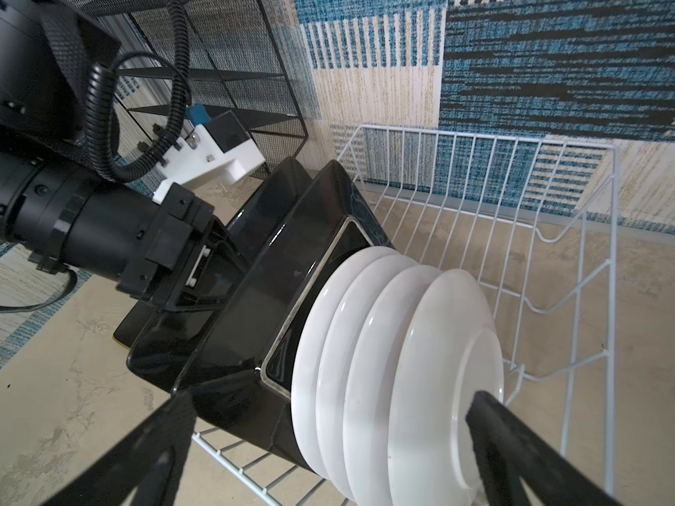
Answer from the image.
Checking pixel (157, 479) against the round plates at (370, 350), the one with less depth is pixel (157, 479).
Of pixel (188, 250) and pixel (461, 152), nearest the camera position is pixel (188, 250).
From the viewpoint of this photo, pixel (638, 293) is 35 centimeters away.
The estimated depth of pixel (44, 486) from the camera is 36 centimeters.
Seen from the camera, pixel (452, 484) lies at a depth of 19 centimeters.
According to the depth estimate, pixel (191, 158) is 21 centimeters from the camera.
